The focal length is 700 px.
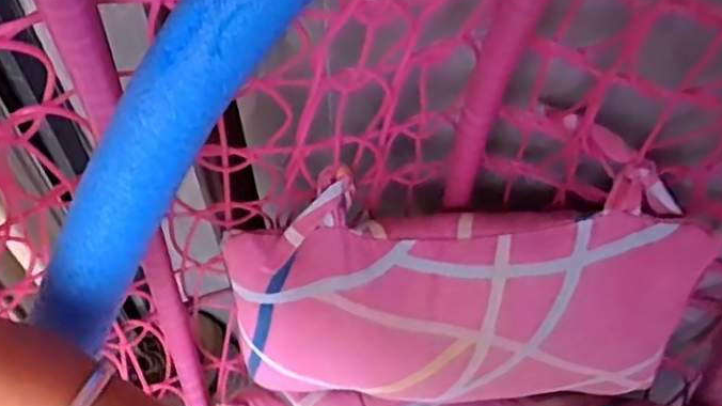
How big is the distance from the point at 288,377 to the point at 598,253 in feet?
0.82

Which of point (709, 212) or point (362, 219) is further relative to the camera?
point (362, 219)

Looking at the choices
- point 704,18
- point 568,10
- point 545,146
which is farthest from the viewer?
point 545,146

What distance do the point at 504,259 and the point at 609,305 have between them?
8.1 cm

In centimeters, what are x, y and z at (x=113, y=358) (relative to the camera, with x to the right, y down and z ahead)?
(-19.6, 12.3, 53.9)

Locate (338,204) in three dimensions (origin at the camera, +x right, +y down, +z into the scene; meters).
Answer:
(-0.015, 0.001, 0.460)

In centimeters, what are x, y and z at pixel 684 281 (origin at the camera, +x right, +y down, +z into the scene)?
(20.6, 5.0, 45.5)

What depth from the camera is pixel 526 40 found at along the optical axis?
1.162 feet

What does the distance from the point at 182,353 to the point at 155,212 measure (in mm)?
301

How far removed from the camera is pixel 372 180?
1.575 ft

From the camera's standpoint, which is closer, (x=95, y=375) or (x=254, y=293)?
(x=95, y=375)

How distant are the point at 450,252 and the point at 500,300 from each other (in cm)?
5.0

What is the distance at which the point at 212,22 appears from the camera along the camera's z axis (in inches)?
9.64

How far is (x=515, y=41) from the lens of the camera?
1.141ft

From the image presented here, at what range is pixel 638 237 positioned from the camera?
0.44 m

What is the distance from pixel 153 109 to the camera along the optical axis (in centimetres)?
25.9

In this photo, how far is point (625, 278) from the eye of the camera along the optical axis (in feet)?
1.53

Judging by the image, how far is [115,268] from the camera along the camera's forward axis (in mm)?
293

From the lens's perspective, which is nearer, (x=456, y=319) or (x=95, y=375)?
(x=95, y=375)

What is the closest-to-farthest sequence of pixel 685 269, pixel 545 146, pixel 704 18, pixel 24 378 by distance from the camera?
pixel 24 378 → pixel 704 18 → pixel 685 269 → pixel 545 146

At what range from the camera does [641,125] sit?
1.468 feet

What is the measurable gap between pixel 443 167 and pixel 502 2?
181 millimetres

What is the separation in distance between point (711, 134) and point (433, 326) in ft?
0.70
